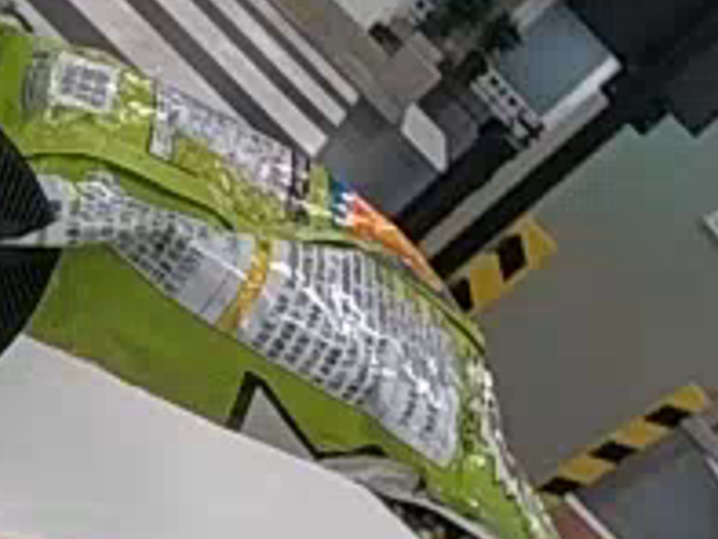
1. Give an estimate of the distance between the spot at pixel (504, 41) and the spot at pixel (399, 34). (in cm) Reply in plain English.
My estimate is 505 centimeters.
2. Give an estimate of the distance between the spot at pixel (508, 362) and the spot at pixel (654, 89). (in cm) Reply in plain English.
My estimate is 117 centimeters.
3. Give an estimate of the distance between the spot at pixel (304, 56) and the spot at pixel (307, 103). (in cm) Reply in plain English.
My estimate is 102 centimeters.
4. For this image, is the camera closer to the spot at pixel (307, 103) or not, when compared with the spot at pixel (654, 89)? True or false?
False
5. Estimate the camera's range to the spot at pixel (679, 111). (in cm) Reply in plain English.
Close to 135 centimeters.
6. How far is the spot at pixel (508, 362) from where the picture was taken (cm)? Reply in plain English.
It's 231 centimeters away.
7. What's the camera's distance to the spot at pixel (304, 56) (cm)? Reply in plain English.
The camera is 567 centimeters from the spot at pixel (304, 56).
